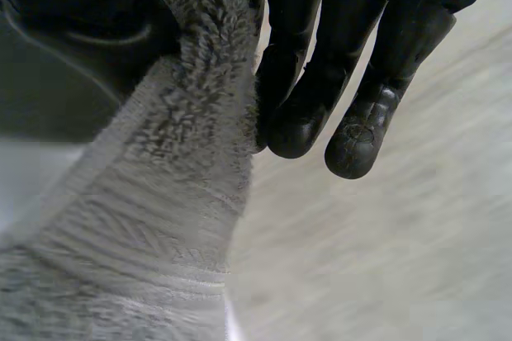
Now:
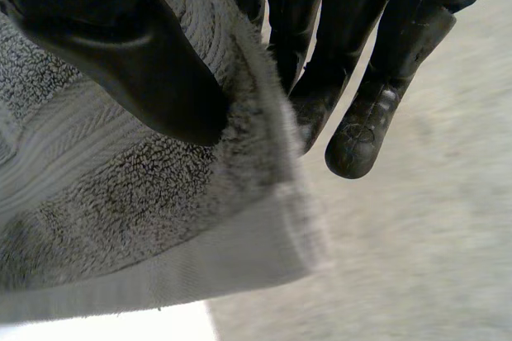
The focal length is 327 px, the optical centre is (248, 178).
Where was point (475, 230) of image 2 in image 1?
out of view
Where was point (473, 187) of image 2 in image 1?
out of view
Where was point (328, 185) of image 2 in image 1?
[439, 309]
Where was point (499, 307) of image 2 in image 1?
out of view
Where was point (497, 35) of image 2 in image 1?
out of view
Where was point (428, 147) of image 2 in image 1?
out of view
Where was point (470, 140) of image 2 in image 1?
out of view
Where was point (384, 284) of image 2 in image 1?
out of view
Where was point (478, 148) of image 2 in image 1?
out of view
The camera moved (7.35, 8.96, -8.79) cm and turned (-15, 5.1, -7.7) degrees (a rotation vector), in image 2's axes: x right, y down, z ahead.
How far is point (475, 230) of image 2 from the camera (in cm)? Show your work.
In image 1: out of view, so can't triangulate
Depth by eye ≈ 62.2 cm
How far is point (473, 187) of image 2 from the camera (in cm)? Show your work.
In image 1: out of view, so can't triangulate
Depth by eye ≈ 62.0 cm
